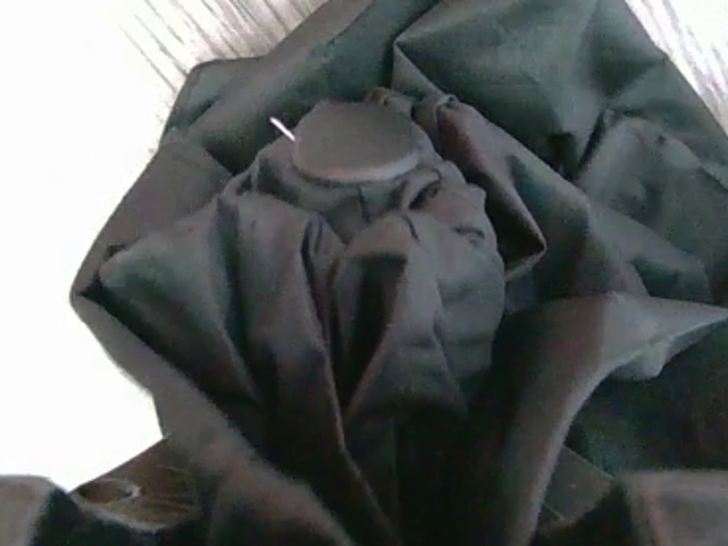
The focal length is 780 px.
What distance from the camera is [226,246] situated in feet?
0.29

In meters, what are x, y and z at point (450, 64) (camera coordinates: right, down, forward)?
(0.013, -0.032, 0.116)

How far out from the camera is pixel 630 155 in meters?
0.14

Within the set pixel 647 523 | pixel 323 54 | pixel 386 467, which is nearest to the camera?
pixel 647 523

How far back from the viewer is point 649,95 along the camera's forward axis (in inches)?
5.31

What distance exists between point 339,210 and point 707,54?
0.09 m

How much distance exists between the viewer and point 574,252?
0.399 feet

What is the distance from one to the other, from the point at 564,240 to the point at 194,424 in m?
0.07

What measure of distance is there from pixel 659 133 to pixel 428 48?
0.166ft

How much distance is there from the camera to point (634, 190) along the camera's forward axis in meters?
0.14

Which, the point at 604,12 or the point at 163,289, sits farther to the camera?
the point at 604,12

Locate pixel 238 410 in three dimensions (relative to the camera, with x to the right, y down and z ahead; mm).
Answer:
(-14, 15, 86)

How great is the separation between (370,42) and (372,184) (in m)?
0.03

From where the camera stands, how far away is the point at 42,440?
0.15m

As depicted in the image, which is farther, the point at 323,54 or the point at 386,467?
the point at 323,54

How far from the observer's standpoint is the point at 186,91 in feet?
0.37

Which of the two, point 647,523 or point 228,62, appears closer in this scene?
point 647,523

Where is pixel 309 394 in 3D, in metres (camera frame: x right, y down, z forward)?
(-0.006, 0.013, 0.082)

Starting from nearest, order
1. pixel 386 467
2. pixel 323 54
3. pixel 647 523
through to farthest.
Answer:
pixel 647 523 → pixel 386 467 → pixel 323 54

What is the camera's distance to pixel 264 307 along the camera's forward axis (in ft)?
0.28

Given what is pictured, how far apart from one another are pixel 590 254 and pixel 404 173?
0.04m

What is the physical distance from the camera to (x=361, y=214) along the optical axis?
9.0 cm

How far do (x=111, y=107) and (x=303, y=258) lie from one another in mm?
54
